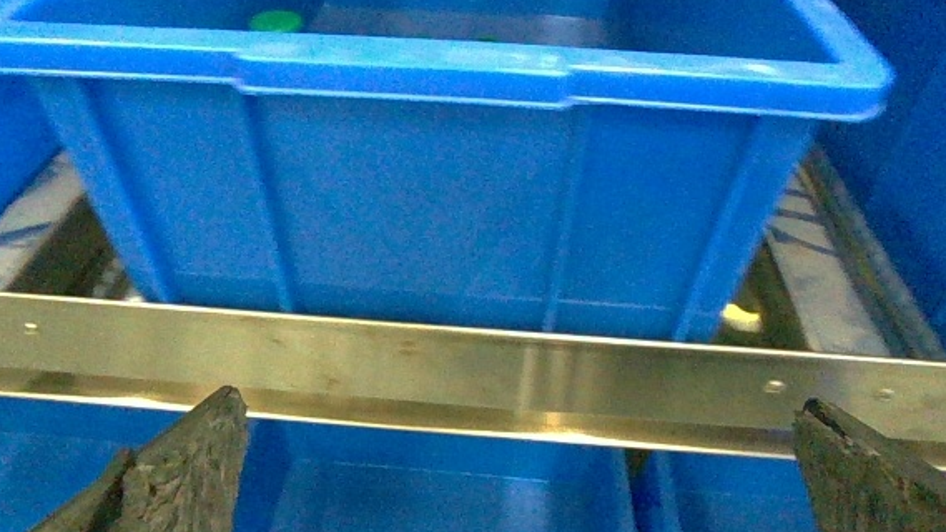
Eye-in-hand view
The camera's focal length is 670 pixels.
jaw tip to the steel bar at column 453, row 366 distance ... 0.210 m
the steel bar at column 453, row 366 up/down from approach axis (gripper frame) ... down by 0.126 m
